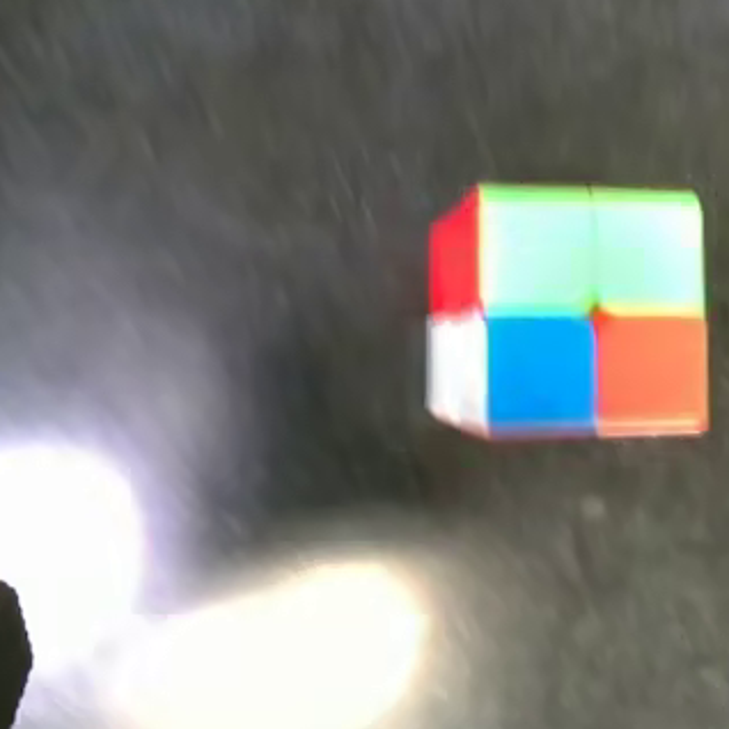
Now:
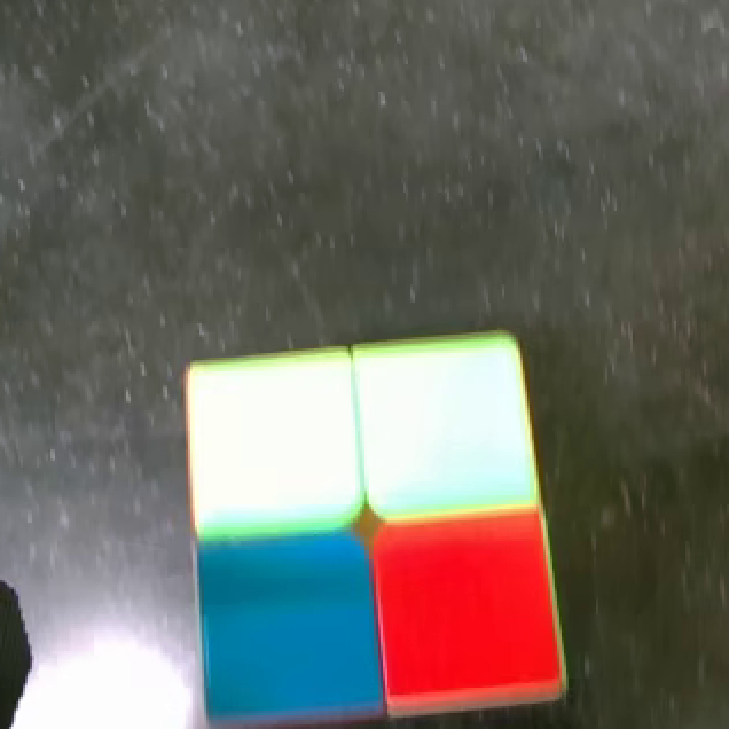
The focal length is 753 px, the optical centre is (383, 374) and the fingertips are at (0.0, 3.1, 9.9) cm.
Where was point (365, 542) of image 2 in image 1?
[592, 322]
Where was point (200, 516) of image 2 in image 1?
[484, 292]
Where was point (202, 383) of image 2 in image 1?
[489, 199]
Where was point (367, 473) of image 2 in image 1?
[598, 277]
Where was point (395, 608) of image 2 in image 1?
[606, 365]
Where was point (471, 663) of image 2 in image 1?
[650, 404]
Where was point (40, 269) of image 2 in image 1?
[263, 91]
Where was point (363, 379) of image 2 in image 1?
[598, 210]
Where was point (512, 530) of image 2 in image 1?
[685, 327]
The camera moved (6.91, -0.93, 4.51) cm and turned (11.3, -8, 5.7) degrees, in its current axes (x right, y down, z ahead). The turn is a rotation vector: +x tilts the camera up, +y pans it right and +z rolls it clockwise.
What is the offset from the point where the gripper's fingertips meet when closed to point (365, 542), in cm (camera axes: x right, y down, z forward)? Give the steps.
Same point in image 1: (592, 322)
Lens distortion: small
With the camera's turn undone = (592, 322) rotated by (-11.3, 8, -5.7) degrees = (713, 445)
Disparity in x = 713 - 365 = 348 px
Pixels from centre = 713 - 383 = 330 px
Depth = (focal length × move right - pixels from centre × move ahead) / disparity = (753 × 6.91 - 330 × 4.51) / 348 = (5203.23 - 1488.3) / 348 = 3714.93 / 348 = 10.7 cm
Right of the camera = (x - centre x) × depth / focal length = (365 - 383) × 10.7 / 753 = -0.3 cm
Down from the camera = (y - centre y) × depth / focal length = (542 - 374) × 10.7 / 753 = 2.4 cm
From the fingertips = (right, down, depth) - fingertips = (-0.3, 2.4, 10.7) - (0.0, 3.1, 9.9) = (-0.3, -0.7, 0.8) cm
Between the fingers? maybe
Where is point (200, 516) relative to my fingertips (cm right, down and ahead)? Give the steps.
Same point in image 1: (484, 292)
Lens distortion: small
With the camera's turn undone = (484, 292) rotated by (-11.3, 8, -5.7) degrees = (592, 426)
Disparity in x = 592 - 200 = 392 px
Pixels from centre = 592 - 383 = 209 px
Depth = (focal length × move right - pixels from centre × move ahead) / disparity = (753 × 6.91 - 209 × 4.51) / 392 = (5203.23 - 942.59) / 392 = 4260.64 / 392 = 10.9 cm
Right of the camera = (x - centre x) × depth / focal length = (200 - 383) × 10.9 / 753 = -2.6 cm
Down from the camera = (y - centre y) × depth / focal length = (516 - 374) × 10.9 / 753 = 2.1 cm
From the fingertips = (right, down, depth) - fingertips = (-2.6, 2.1, 10.9) - (0.0, 3.1, 9.9) = (-2.6, -1.0, 1.0) cm
Between the fingers? maybe
